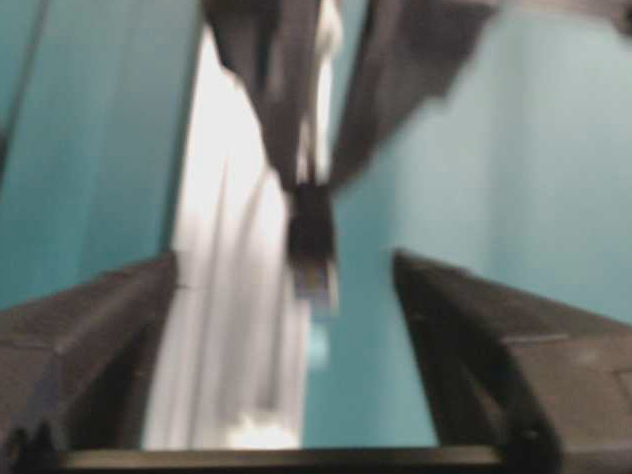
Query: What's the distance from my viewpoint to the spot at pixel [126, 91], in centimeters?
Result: 30.6
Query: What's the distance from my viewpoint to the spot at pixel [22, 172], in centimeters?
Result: 28.9
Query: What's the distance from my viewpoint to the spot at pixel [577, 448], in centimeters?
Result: 6.8
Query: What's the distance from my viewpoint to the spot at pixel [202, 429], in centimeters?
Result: 25.2
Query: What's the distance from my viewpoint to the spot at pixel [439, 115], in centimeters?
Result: 32.2
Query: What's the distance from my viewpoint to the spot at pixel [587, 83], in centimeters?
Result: 33.7
